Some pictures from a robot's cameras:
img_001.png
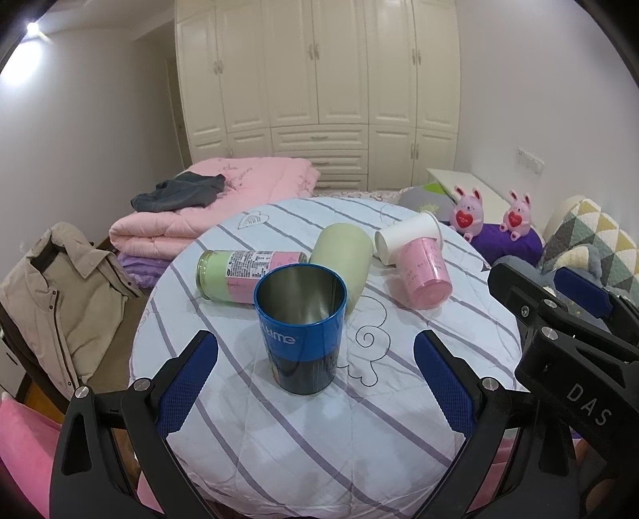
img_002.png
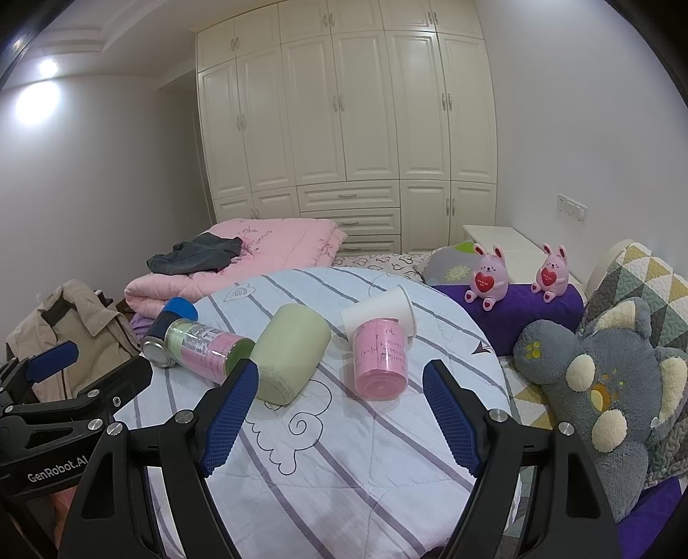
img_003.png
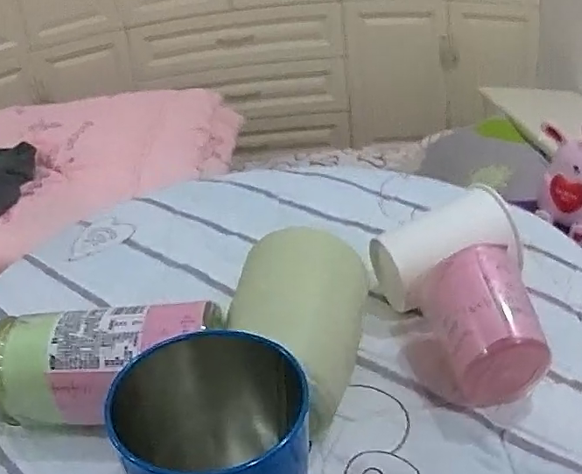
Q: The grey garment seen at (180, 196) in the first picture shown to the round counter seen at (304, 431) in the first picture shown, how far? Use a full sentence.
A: As the crow flies, the grey garment seen at (180, 196) in the first picture shown to the round counter seen at (304, 431) in the first picture shown is 108.8 cm.
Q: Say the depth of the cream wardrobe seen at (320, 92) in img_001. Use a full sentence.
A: As far as I can tell, the cream wardrobe seen at (320, 92) in img_001 is 159.6 cm from the camera.
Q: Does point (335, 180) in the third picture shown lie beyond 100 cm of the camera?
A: nope
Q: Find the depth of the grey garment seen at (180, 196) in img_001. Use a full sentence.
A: The distance from the camera to the grey garment seen at (180, 196) in img_001 comes out to 96.9 cm.
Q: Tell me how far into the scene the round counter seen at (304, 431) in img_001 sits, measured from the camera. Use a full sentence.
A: The round counter seen at (304, 431) in img_001 is at a depth of 17.9 cm.
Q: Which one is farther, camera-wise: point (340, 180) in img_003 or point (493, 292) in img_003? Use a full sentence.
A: Depth comparison of point (340, 180) in img_003 and point (493, 292) in img_003: the farther is point (340, 180) in img_003.
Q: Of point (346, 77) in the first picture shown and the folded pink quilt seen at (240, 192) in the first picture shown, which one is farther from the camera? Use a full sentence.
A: Comparing point (346, 77) in the first picture shown and the folded pink quilt seen at (240, 192) in the first picture shown, the more distant object is point (346, 77) in the first picture shown.
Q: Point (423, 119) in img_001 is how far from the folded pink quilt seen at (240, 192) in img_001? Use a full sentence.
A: Going straight from the folded pink quilt seen at (240, 192) in img_001 to point (423, 119) in img_001 covers 159.2 cm.
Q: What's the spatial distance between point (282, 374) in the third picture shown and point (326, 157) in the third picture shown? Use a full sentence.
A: The 3D distance between point (282, 374) in the third picture shown and point (326, 157) in the third picture shown comes to 154.8 cm.
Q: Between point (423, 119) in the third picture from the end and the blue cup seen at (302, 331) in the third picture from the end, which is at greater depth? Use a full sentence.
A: Given point (423, 119) in the third picture from the end and the blue cup seen at (302, 331) in the third picture from the end, the farther one from the lens is point (423, 119) in the third picture from the end.
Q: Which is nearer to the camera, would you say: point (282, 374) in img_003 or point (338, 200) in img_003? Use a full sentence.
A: Of point (338, 200) in img_003 and point (282, 374) in img_003, the one nearer the lens is point (282, 374) in img_003.
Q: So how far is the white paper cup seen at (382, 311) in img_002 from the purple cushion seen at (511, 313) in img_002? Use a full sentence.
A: Between the white paper cup seen at (382, 311) in img_002 and the purple cushion seen at (511, 313) in img_002, the distance is 52.1 cm.
